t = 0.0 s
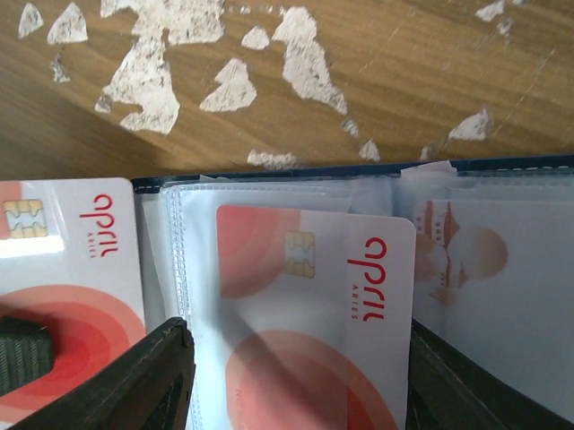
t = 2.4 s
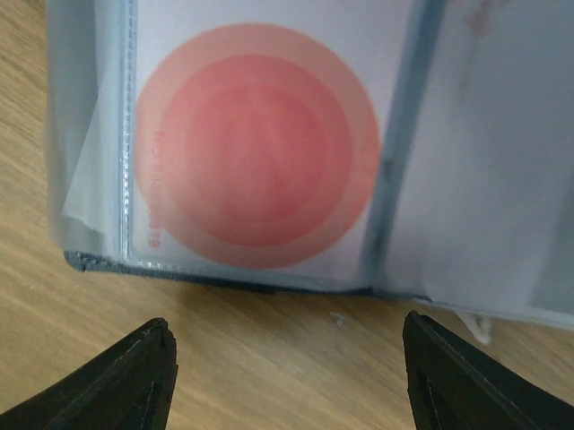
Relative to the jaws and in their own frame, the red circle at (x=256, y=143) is 0.01 metres left, 0.05 metres up and 0.00 metres forward.
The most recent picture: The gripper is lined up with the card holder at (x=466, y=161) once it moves 0.04 metres right and 0.05 metres up.
